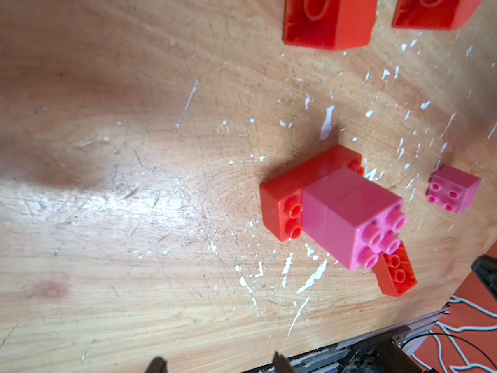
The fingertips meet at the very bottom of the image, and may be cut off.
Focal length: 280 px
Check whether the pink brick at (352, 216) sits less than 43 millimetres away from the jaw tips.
No

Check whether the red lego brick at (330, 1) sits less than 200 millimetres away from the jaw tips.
Yes

